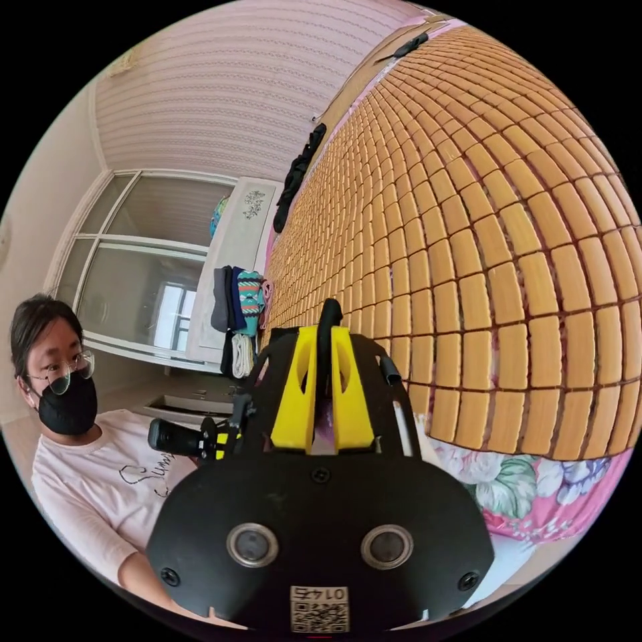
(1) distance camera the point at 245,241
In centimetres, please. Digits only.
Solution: 176.9
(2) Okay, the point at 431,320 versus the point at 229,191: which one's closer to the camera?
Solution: point at 431,320
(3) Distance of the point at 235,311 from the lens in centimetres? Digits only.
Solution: 106.3
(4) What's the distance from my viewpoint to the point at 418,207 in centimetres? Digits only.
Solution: 20.2
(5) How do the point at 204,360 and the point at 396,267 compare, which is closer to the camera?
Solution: point at 396,267
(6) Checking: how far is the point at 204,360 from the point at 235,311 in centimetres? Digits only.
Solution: 79.8
